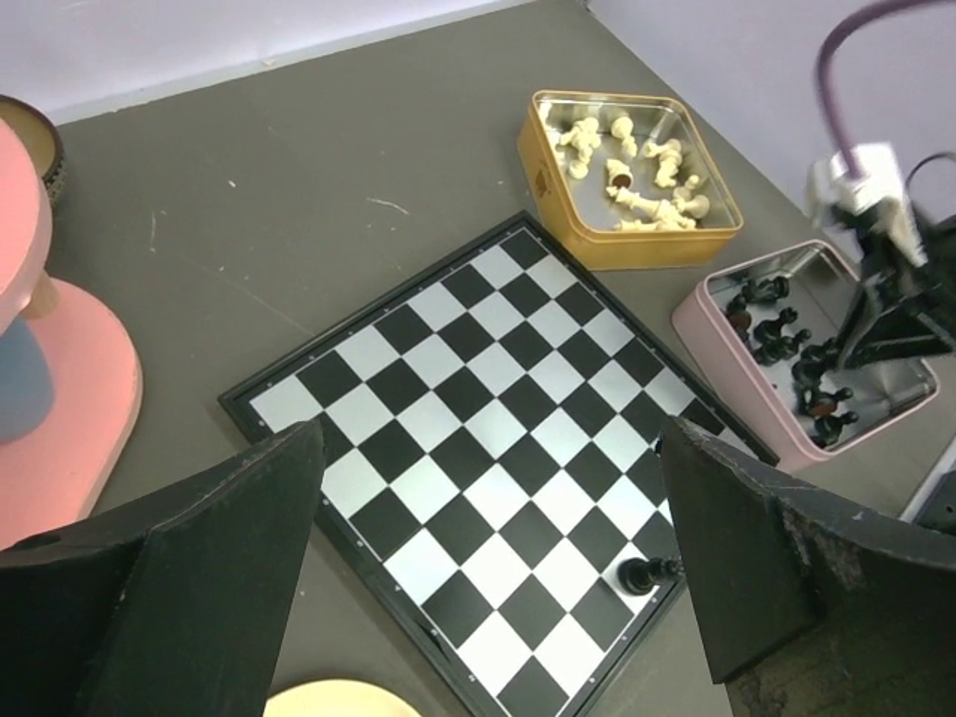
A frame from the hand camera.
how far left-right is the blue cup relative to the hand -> left: 0.252 meters
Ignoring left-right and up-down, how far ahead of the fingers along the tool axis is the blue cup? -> 0.112 meters
